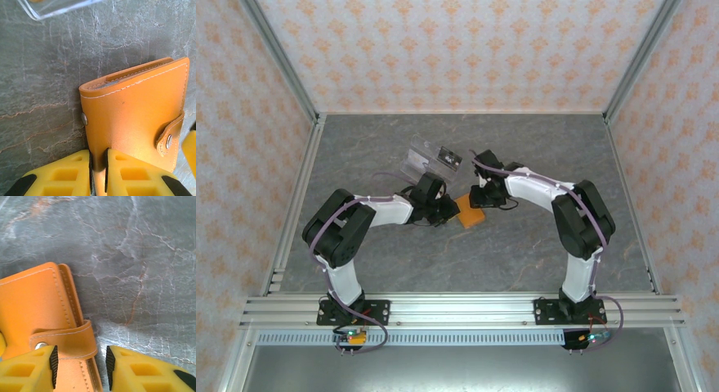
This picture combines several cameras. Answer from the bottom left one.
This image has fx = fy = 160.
[INFO] required gripper move to reach the closing strap located at <68, 336>: left by 1 cm, up by 1 cm and forward by 1 cm
